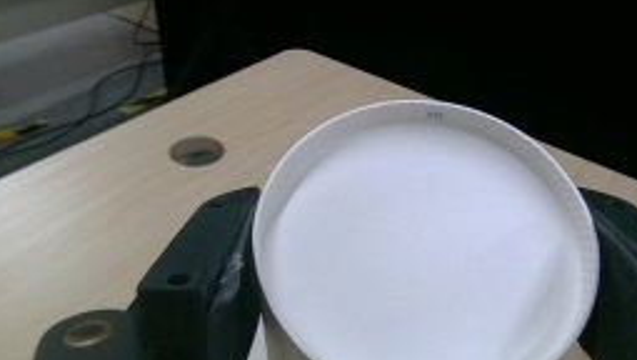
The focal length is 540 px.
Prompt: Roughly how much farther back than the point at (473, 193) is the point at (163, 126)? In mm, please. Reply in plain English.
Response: I'd say 452 millimeters.

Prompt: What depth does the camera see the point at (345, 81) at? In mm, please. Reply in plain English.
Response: I'd estimate 649 millimeters.

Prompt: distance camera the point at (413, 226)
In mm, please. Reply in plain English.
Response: 87 millimeters.

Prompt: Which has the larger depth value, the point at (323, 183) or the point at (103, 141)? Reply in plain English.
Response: The point at (103, 141) is further.

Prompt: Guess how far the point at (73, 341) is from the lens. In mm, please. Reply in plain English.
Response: I'd say 67 millimeters.

